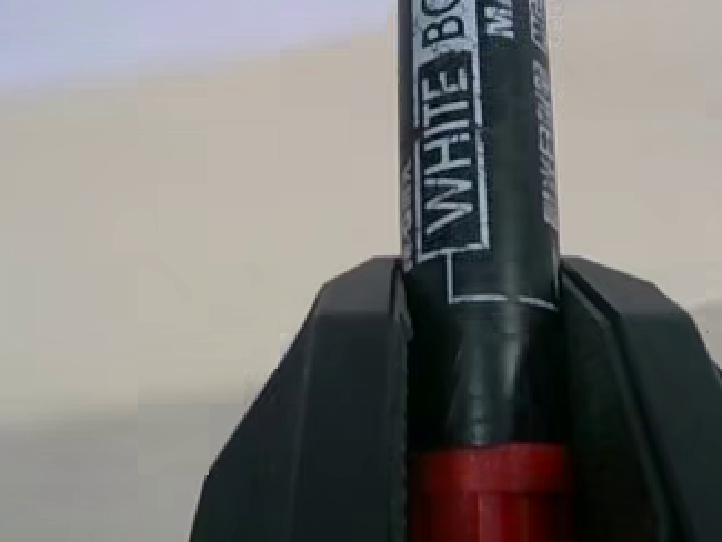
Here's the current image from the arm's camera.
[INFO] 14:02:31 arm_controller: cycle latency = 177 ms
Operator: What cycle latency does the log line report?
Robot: The log line reports a cycle latency of 177 ms.
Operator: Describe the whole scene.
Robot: Two dark gripper jaws hold a whiteboard marker with a black body, white lettering and a red end. The background is a plain, blurry pale surface in beige and grey, with a bluish-white area at the top left.
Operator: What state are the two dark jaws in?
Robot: Closed around a marker
Operator: Quick one: depth of the red marker at 474,138?
Robot: The red marker at 474,138 sits about 0.090 metres away.
Operator: which of the point at 209,516 and the point at 529,198 does the camera see from farther away
Robot: That's the point at 529,198.
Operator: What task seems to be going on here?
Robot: Gripping a whiteboard marker
